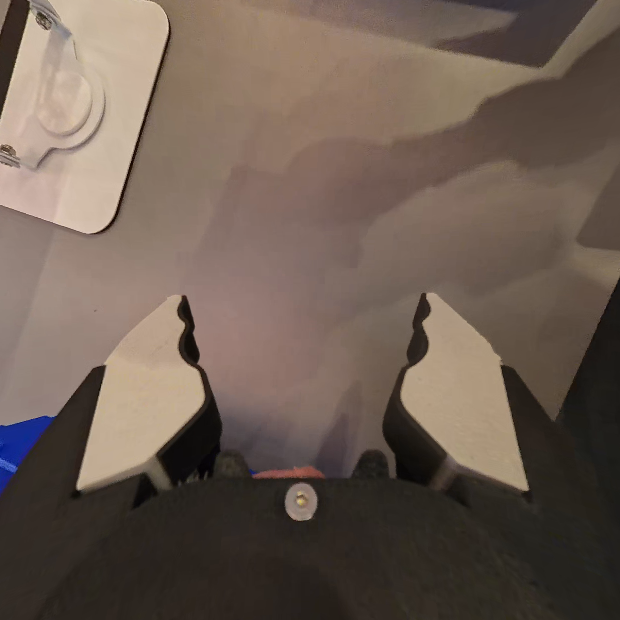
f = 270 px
**Question:** Need depth of the surface at x=453, y=401 from the camera. Measure in metres.
**Answer:** 0.072 m.

**Question:** How far is the surface at x=301, y=267 located from the surface at x=578, y=418, in metres?
**Answer:** 0.238 m.

**Question:** depth from camera for the surface at x=90, y=169
Measure in metres.
**Answer:** 0.264 m.

**Question:** What's the as-the-crow-flies distance from the surface at x=535, y=364 to the surface at x=90, y=169, in metres?
**Answer:** 0.423 m.

**Question:** Give me the range from the camera to the surface at x=578, y=418. Measure in metres.
**Answer:** 0.207 m.

**Question:** Please report the distance between the lens and the surface at x=510, y=169. Measure in metres.
**Answer:** 0.208 m.

**Question:** Can you tell how far the surface at x=301, y=267 is from the camera, in metres?
**Answer:** 0.233 m.

